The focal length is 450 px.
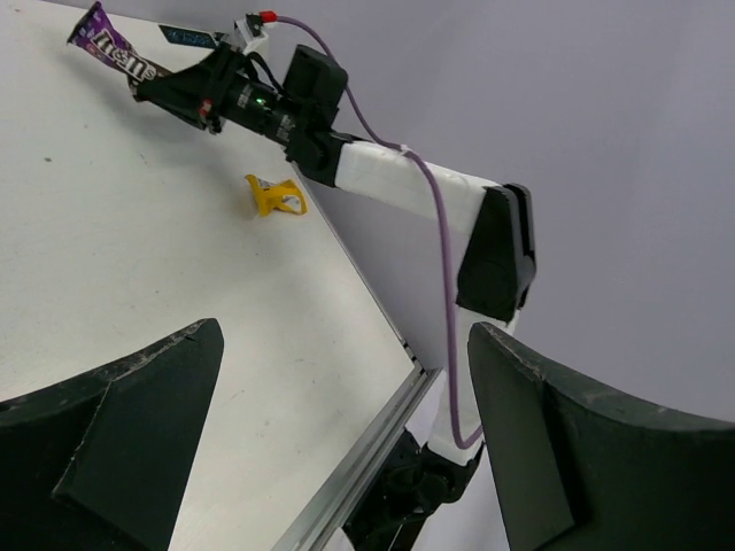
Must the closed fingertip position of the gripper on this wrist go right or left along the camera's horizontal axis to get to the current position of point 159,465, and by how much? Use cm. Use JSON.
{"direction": "left", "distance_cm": 4.2}

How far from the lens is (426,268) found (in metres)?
0.801

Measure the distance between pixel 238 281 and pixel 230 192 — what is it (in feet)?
0.478

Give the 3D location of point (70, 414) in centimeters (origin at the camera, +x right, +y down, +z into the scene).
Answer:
(-4.8, 2.3, 7.4)

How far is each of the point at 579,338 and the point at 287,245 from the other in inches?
18.94

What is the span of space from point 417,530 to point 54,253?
0.587m

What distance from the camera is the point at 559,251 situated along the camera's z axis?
0.681 meters

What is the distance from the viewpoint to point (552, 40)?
1.966 ft

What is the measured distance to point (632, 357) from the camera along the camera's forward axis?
677 millimetres

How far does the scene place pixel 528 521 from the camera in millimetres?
96

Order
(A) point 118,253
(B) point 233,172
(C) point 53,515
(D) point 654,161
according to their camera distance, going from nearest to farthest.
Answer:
(C) point 53,515
(A) point 118,253
(D) point 654,161
(B) point 233,172

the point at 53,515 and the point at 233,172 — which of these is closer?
the point at 53,515

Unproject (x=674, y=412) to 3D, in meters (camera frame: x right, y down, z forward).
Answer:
(0.053, 0.022, 0.075)

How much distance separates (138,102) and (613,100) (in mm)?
630

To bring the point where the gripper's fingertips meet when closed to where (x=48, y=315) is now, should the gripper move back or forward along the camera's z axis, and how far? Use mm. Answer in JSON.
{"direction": "forward", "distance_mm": 265}

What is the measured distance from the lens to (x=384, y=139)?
2.495 ft

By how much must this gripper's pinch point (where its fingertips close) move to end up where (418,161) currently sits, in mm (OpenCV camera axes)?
(67, -140, 319)

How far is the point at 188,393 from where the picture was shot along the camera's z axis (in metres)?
0.124

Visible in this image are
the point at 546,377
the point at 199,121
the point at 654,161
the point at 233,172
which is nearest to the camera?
the point at 546,377

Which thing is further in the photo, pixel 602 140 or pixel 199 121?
pixel 602 140

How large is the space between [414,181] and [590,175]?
310mm

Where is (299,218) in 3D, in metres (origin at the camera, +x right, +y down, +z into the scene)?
(-0.099, -0.102, 0.749)

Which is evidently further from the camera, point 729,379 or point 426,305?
point 426,305

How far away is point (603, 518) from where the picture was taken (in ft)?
0.225

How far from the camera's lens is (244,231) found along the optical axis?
2.109ft

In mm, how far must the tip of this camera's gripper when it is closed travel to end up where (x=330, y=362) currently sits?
521

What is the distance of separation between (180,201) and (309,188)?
0.296 metres
